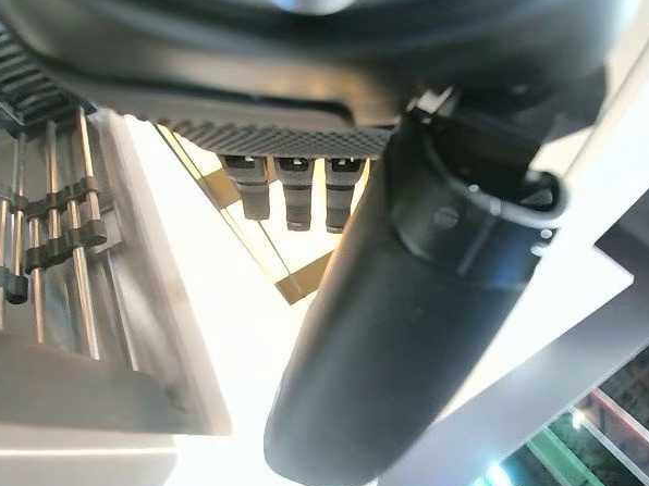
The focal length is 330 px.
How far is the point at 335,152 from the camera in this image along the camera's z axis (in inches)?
3.42

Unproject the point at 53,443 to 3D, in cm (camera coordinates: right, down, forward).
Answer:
(-7.4, 5.5, 9.2)

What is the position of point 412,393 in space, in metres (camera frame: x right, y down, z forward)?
(0.017, 0.030, 0.065)

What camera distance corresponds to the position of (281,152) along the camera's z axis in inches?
3.43

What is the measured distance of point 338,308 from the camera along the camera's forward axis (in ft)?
0.206

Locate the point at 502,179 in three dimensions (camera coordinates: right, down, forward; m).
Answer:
(0.030, -0.011, 0.055)

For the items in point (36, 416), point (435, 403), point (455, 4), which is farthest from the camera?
point (36, 416)

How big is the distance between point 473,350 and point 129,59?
0.247ft

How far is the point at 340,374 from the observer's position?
0.067 m

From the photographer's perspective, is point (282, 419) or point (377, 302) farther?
point (282, 419)

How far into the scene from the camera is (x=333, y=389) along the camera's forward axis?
0.228 feet

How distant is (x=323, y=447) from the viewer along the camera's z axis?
79 mm

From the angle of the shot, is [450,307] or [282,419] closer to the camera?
[450,307]

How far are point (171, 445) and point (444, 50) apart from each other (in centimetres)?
16.1

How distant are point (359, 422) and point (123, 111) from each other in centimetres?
7.8

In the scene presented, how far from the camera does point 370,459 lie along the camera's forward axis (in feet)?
0.251

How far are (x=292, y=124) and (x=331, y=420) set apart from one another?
64mm

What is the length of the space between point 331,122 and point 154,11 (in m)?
0.030

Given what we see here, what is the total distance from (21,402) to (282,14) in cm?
12.6

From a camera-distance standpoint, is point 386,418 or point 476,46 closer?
point 476,46

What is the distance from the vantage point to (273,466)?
0.091 metres

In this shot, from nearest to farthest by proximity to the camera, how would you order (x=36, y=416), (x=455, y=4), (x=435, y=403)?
1. (x=455, y=4)
2. (x=435, y=403)
3. (x=36, y=416)

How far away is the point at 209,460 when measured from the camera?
147mm
